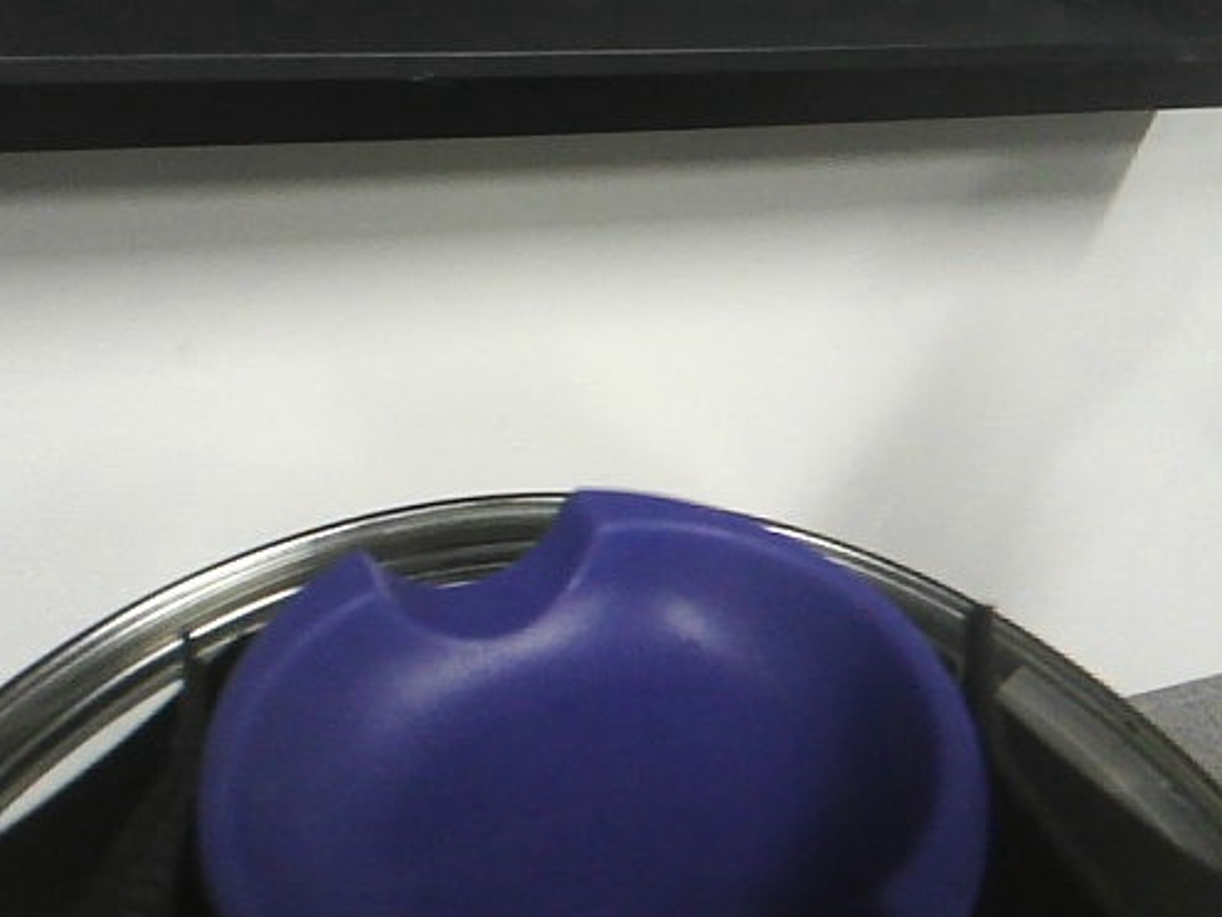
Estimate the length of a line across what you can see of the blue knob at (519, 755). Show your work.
Physical span: about 5.1 cm
Endpoints: (205, 755), (979, 755)
Span in the image = 979 - 205 = 774 px
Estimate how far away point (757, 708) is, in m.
0.09
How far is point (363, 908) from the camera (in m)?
0.08
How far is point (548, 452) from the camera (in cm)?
44.0
